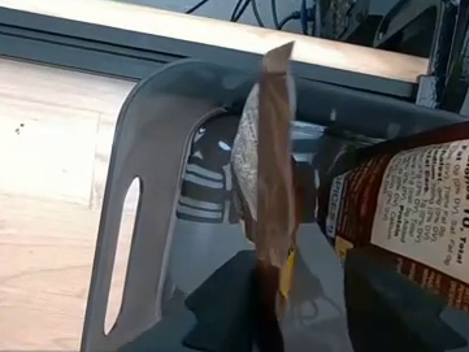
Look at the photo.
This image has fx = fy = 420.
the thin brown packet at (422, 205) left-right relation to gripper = right
